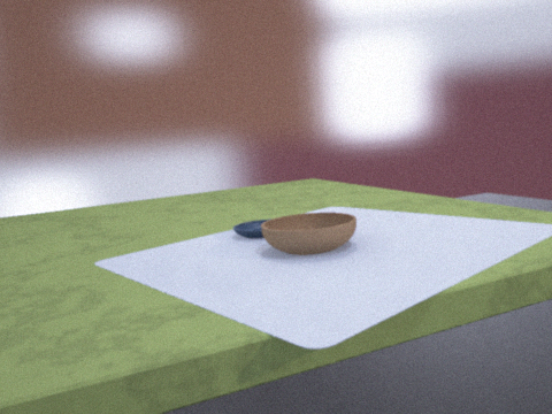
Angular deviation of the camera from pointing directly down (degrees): 81 deg
